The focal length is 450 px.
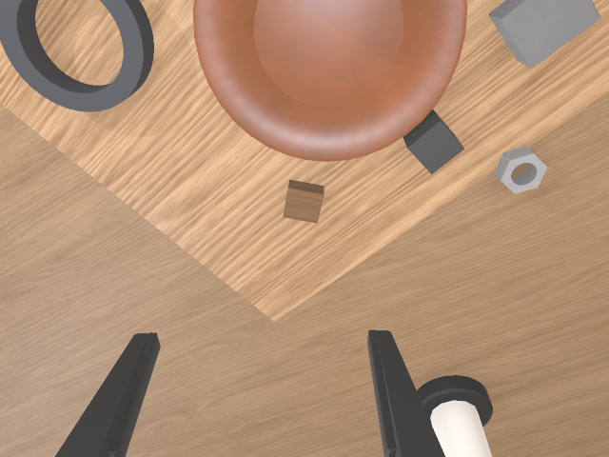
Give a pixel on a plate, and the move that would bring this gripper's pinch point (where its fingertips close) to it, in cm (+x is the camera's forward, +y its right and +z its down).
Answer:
(328, 69), offset (24.4, 2.8, -14.8)

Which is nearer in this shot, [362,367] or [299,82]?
[299,82]

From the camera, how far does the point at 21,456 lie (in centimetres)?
65.8

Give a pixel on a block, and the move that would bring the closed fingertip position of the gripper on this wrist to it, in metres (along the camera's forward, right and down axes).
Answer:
[433,143], offset (0.243, 0.109, -0.091)

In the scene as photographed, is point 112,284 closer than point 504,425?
Yes

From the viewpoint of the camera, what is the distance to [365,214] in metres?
0.417

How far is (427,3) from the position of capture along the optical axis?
314 millimetres

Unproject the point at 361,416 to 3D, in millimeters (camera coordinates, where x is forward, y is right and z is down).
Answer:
(574, 72, 240)

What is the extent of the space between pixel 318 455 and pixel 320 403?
0.367ft

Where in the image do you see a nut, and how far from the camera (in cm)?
(526,177), 38.2 cm

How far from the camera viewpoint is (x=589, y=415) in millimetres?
553

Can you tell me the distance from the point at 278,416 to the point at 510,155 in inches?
16.60

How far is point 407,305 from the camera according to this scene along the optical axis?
474 mm

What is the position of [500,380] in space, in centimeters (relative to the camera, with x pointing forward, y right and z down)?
(52.7, 23.0, 17.8)

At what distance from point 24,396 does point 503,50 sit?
26.37 inches

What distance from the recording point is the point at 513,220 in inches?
16.34

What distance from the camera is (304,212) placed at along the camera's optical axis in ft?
1.308

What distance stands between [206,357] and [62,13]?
0.373 meters

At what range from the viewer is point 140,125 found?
0.382 metres

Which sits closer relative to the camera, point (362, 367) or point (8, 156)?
point (8, 156)
